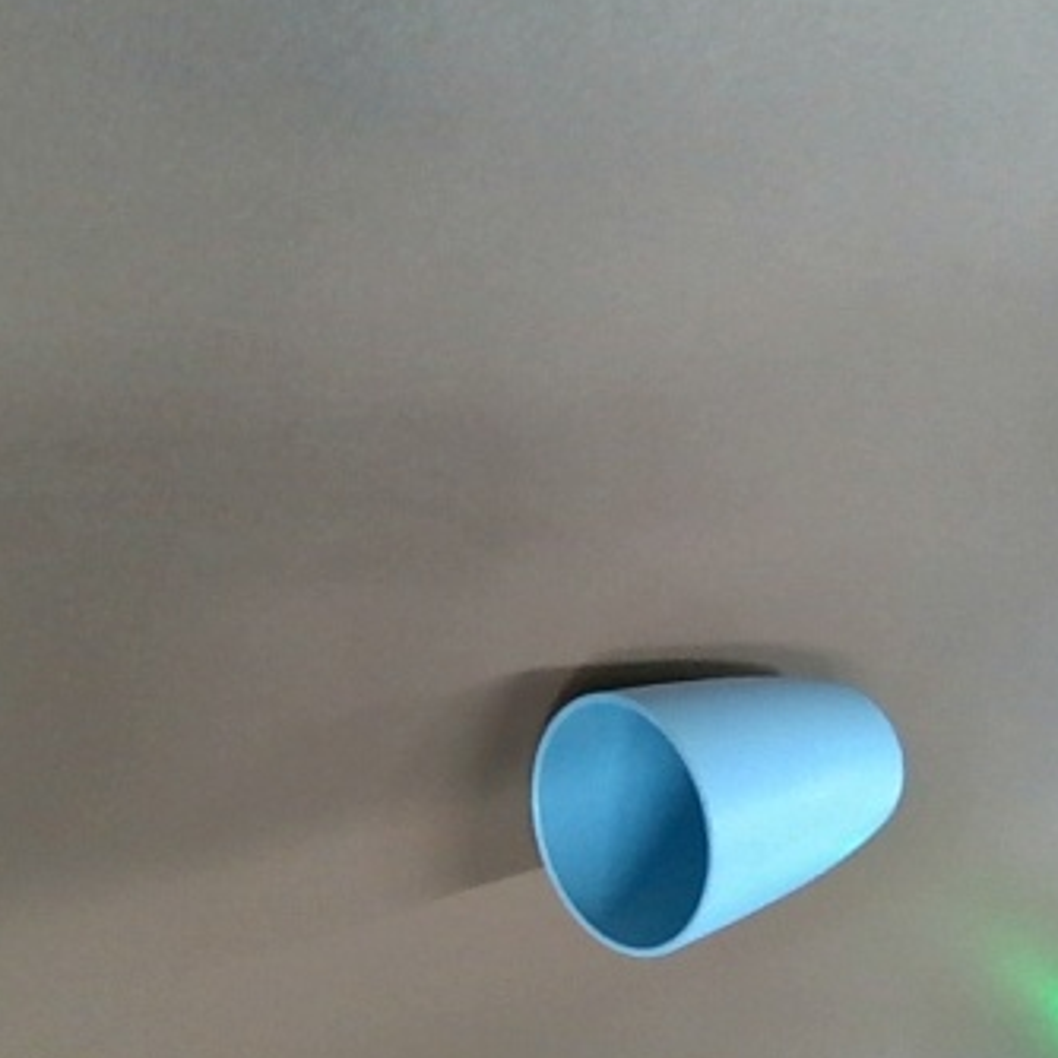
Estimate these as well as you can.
Taking its longest dimension, the light-blue cup measures about 11.7 cm.
To fit around the light-blue cup, the fingers should spread 7.0 cm.
